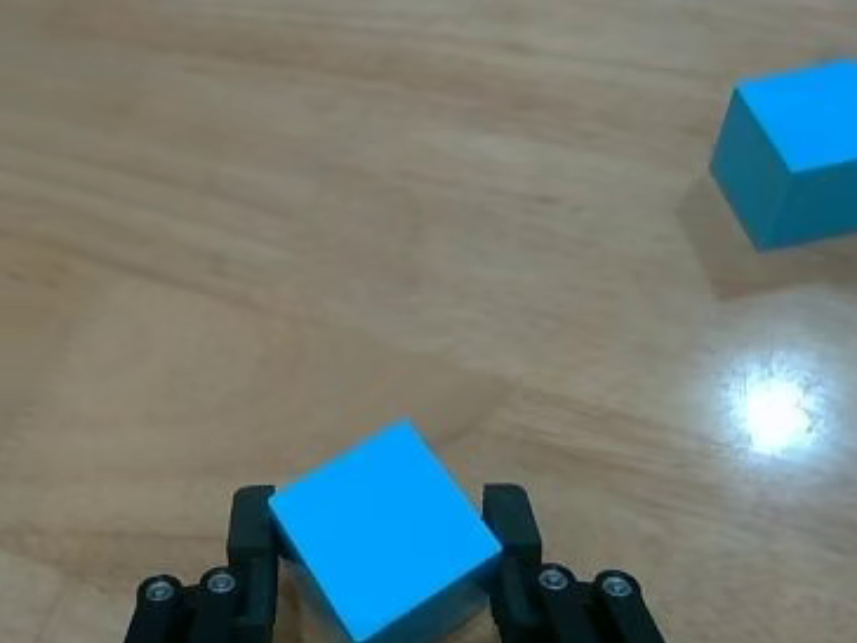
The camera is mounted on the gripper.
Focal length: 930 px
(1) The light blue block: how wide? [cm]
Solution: 3.0
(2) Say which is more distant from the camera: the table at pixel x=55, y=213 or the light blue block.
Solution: table
